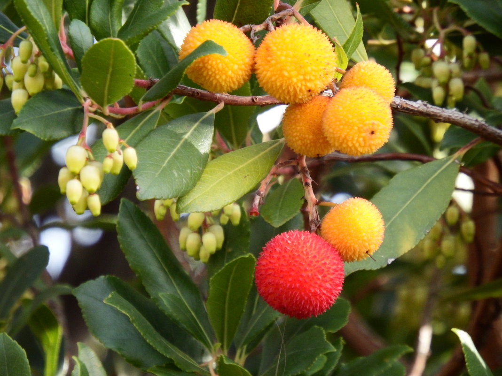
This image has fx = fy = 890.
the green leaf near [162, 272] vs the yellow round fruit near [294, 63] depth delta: 2.3 inches
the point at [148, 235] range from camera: 10.2 inches
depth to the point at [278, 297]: 8.2 inches
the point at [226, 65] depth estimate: 8.2 inches
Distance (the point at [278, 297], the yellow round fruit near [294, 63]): 2.2 inches
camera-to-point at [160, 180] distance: 8.2 inches
